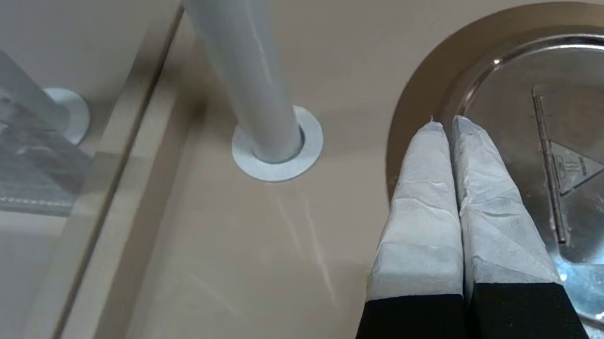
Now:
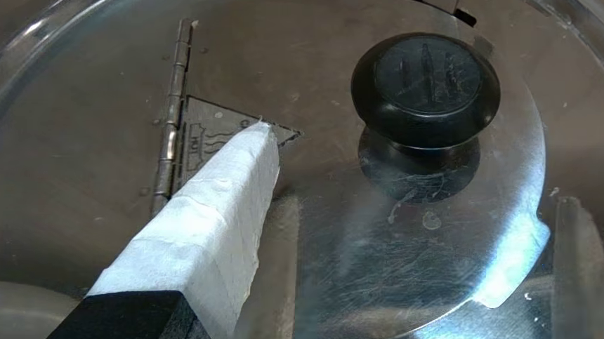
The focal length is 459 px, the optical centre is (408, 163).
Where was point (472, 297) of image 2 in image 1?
out of view
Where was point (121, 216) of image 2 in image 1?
[537, 195]
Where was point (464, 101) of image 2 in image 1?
out of view
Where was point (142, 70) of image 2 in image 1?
[524, 122]
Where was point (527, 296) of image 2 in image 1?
out of view
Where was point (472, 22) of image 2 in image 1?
out of view
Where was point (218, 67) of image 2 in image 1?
[560, 125]
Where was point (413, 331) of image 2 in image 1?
out of view
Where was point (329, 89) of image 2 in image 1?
out of view
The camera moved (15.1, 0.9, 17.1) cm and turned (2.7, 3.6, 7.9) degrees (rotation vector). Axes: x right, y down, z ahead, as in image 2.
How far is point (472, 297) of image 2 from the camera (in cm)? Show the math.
Same point in image 1: out of view, so can't triangulate
Depth by eye ≈ 12.5 cm
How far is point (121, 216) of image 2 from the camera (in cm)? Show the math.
Same point in image 1: (537, 195)
Lens distortion: small
Corrected for the turn = (537, 195) rotated by (-2.7, -3.6, -7.9) degrees = (511, 200)
Shift in x = 511 - 121 = 390 px
Pixels from centre = 511 - 408 = 103 px
Depth = (focal length * move right - pixels from centre * move ahead) / shift = (459 * 15.1 - 103 * 17.1) / 390 = (6930.9 - 1761.3) / 390 = 5169.6 / 390 = 13.3 cm
